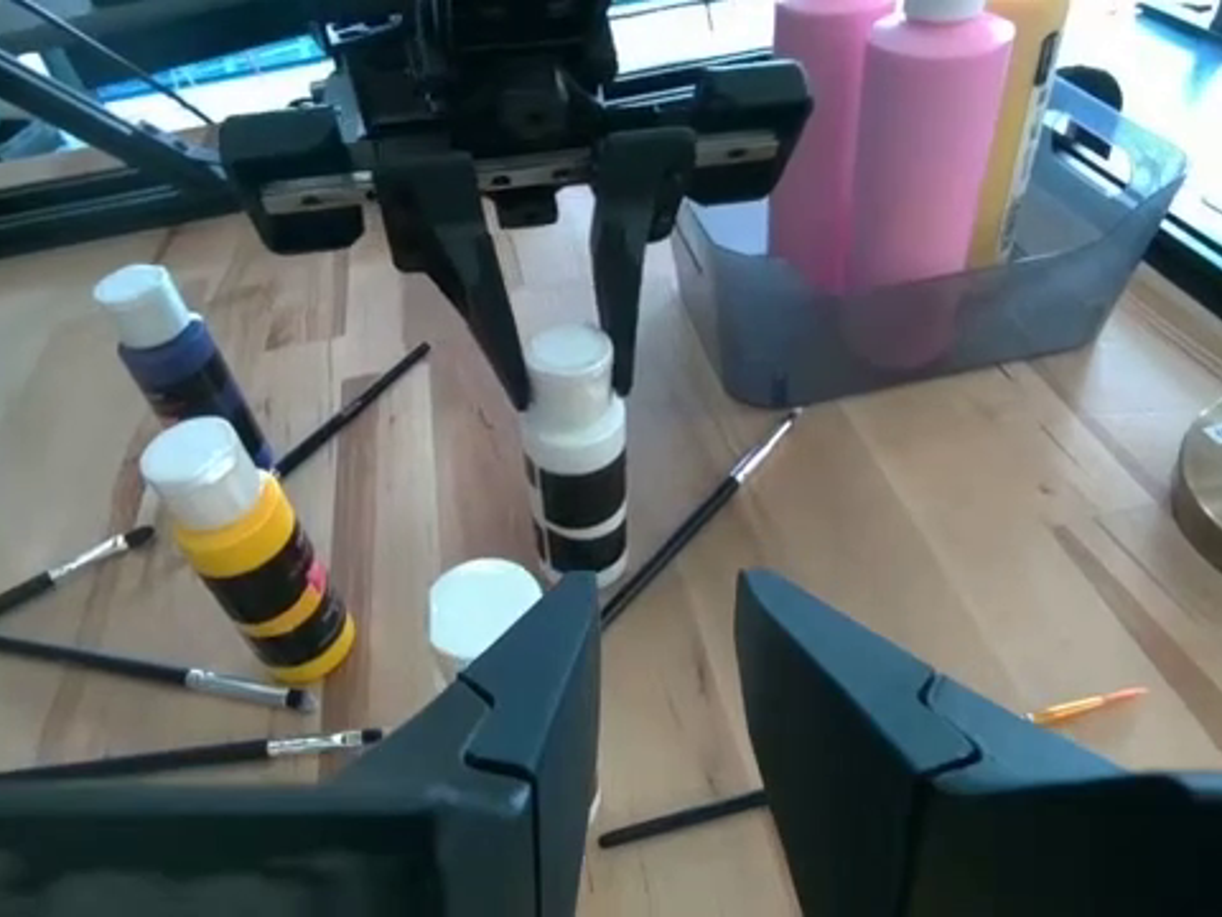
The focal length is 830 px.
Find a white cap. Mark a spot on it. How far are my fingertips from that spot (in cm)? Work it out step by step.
Where the fingertips would meet: at (682, 600), depth ≈ 10.9 cm
White cap: at (197, 469), depth ≈ 22.6 cm
Forward = object depth - fingertip depth = 22.6 - 10.9 = 11.7 cm
Right of the fingertips ≈ -12.2 cm
Down from the fingertips ≈ -1.6 cm
Distance = sqrt(forward^2 + right^2 + down^2) = sqrt(11.7^2 + (-12.2)^2 + (-1.6)^2) = 17.0 cm
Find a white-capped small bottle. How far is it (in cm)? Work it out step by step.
Pixel: (571, 424)
Edge pixels: (526, 456), (625, 453)
Size in pixels = sqrt((625 - 526)^2 + (456 - 453)^2) = 99 px
Physical size ≈ 3.1 cm
Depth = focal length * physical size / size in pixels = 830 * 3.1 / 99 = 26.0 cm
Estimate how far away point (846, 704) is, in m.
0.070
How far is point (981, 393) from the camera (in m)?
0.356
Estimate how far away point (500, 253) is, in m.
0.490
